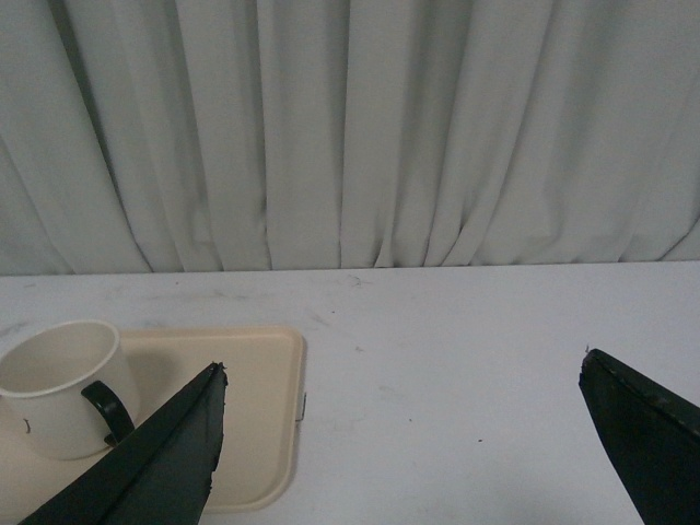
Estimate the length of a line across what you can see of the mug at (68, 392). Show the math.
Actual span ≈ 11.7 cm
Opposite edges: (47, 329), (89, 454)
Apparent span = √((89 - 47)² + (454 - 329)²) = 132 px
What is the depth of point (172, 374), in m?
0.459
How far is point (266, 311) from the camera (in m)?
0.559
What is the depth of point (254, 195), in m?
0.555
